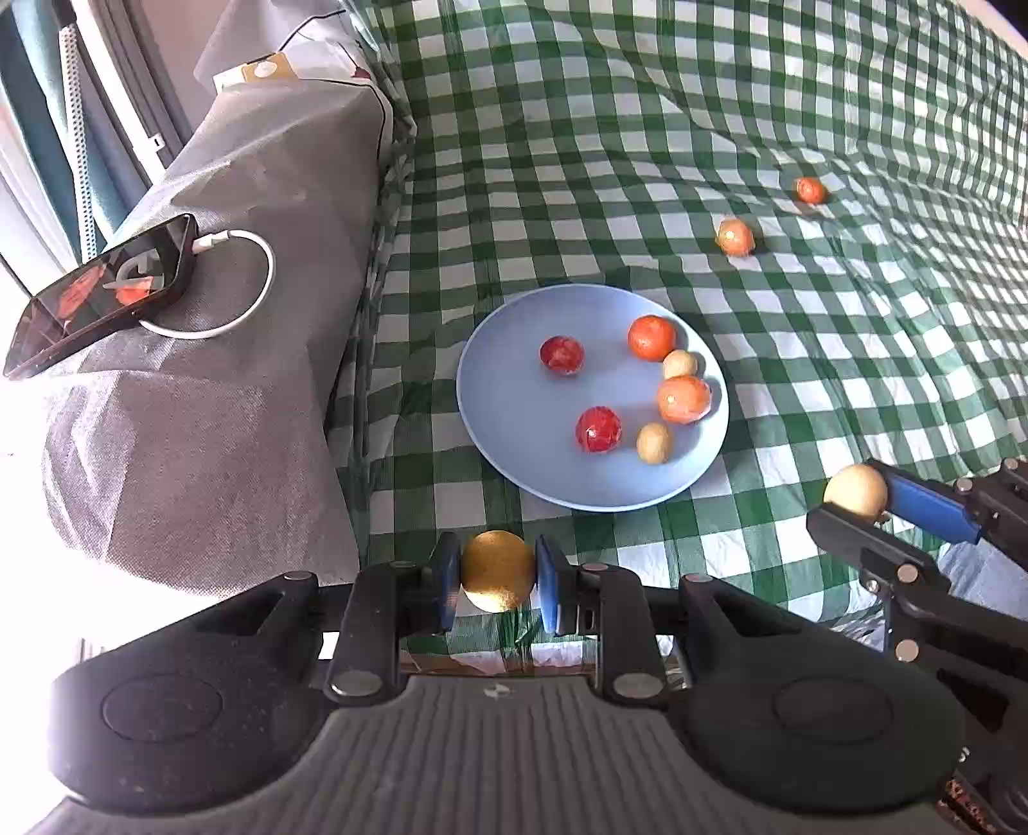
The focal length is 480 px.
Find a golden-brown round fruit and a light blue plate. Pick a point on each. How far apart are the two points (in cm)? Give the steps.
Golden-brown round fruit: pixel (498, 563), depth ≈ 12.8 cm
Light blue plate: pixel (519, 413), depth ≈ 33.9 cm
Gap across the image ≈ 5.0 cm
Depth gap = 33.9 - 12.8 = 21.1 cm
Total distance = √(gap across the image² + depth gap²) = √(5.0² + 21.1²) = 21.7 cm
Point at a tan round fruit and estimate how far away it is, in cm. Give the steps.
Location: (655, 436)
Edges: (654, 422), (654, 464)
Size in pixels = 464 - 422 = 42 px
True size ≈ 2.8 cm
Depth = focal length · true size / size in pixels = 480 · 2.8 / 42 = 32.0 cm
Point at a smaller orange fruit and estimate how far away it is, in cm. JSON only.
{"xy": [733, 233], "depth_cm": 41.7}
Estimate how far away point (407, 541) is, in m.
0.297
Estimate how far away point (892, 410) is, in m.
0.331
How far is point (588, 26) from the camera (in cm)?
44.3
